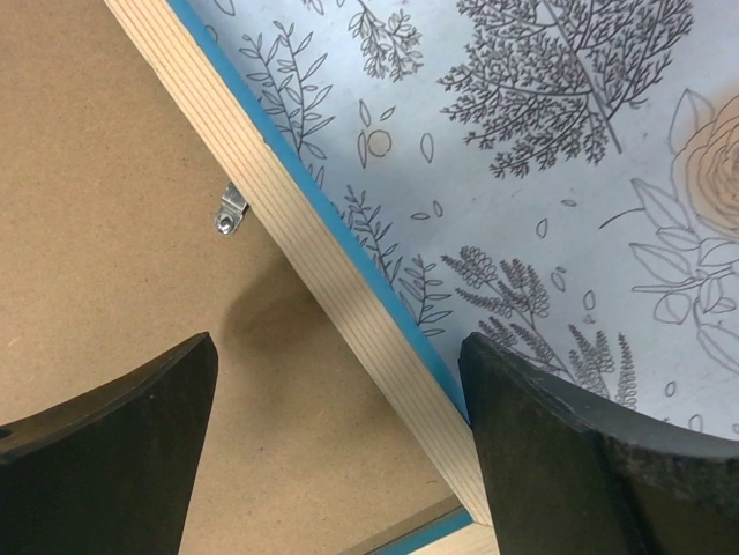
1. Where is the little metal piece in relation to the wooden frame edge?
It is on the brown board, right next to the wooden frame edge.
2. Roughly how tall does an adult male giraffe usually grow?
About 5 to 6 metres
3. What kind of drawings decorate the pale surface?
Dark line drawings of plants
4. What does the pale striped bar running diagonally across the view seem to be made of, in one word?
Wood
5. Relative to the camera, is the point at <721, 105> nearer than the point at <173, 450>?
No.
